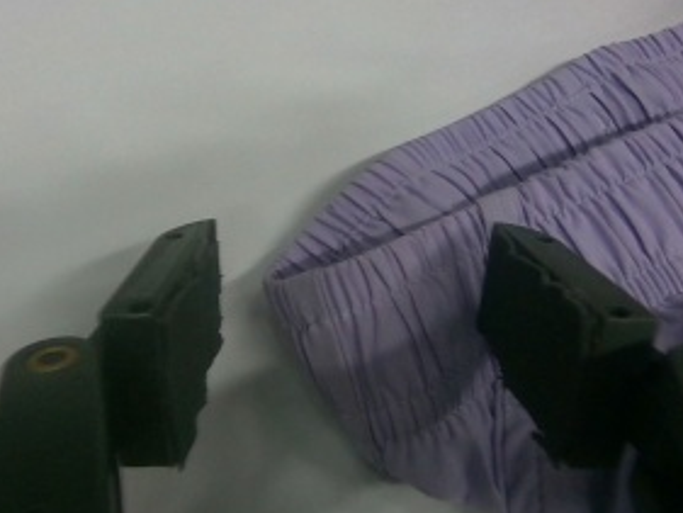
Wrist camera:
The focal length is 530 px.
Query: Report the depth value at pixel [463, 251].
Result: Close to 4.5 in.
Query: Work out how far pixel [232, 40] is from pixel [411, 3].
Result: 2.3 in or so.
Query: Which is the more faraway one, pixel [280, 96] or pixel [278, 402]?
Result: My answer is pixel [280, 96].
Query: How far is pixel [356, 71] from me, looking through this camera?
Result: It's roughly 5.9 in from the lens.
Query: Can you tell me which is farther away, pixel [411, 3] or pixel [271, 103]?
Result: Pixel [411, 3] is further away.
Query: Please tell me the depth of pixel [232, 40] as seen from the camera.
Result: It's about 5.6 in away.
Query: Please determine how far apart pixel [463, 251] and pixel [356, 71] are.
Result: The distance is about 2.6 in.
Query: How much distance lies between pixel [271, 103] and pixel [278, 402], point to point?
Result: The distance is about 3.0 in.
